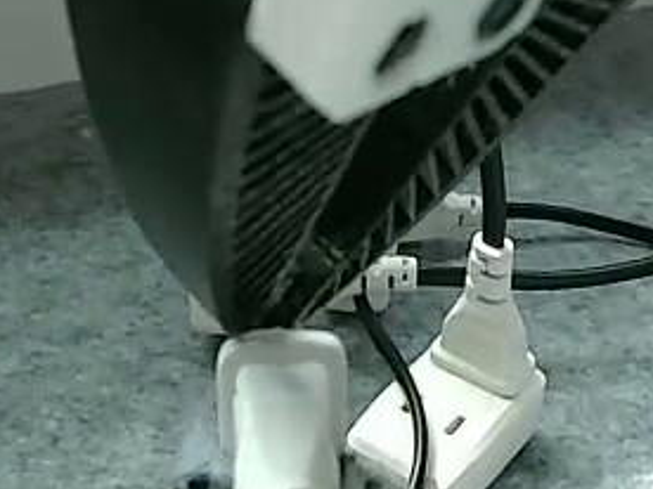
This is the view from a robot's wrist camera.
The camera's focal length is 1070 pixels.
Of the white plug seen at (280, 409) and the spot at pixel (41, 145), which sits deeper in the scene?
the spot at pixel (41, 145)
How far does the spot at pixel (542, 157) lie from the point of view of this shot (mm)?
437 millimeters
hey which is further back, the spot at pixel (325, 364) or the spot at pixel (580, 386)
the spot at pixel (580, 386)
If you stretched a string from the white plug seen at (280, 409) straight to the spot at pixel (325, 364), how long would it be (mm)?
9 millimeters
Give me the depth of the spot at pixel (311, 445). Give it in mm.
121 millimeters
